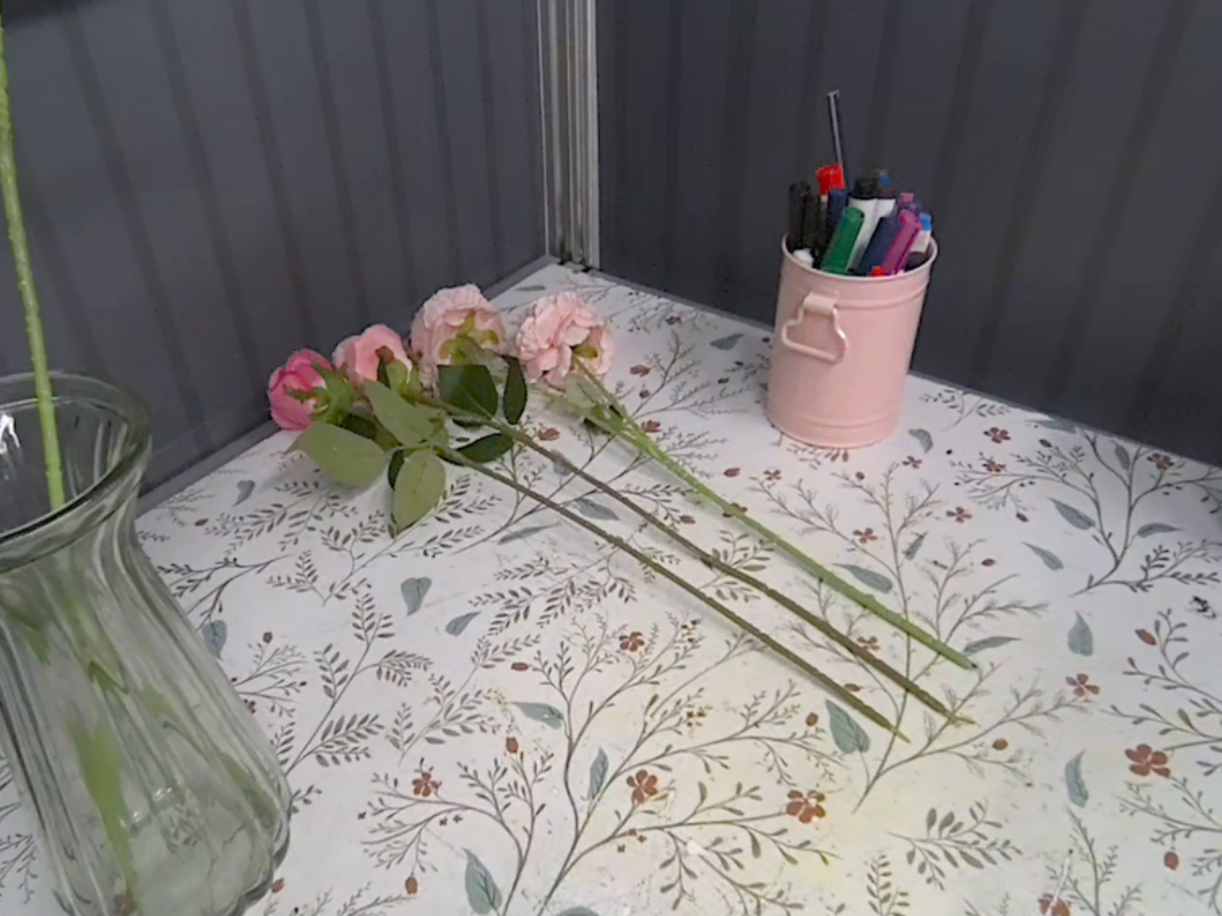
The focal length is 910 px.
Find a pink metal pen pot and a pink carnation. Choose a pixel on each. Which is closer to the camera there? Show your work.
Pink metal pen pot: pixel (842, 316), depth ≈ 55.9 cm
Pink carnation: pixel (563, 339), depth ≈ 66.9 cm
Comparison: 55.9 < 66.9
Closer: pink metal pen pot
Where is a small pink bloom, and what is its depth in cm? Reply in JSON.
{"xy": [356, 355], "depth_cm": 65.1}
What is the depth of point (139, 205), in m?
0.575
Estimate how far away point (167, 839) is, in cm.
34.8
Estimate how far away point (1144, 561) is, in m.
0.520
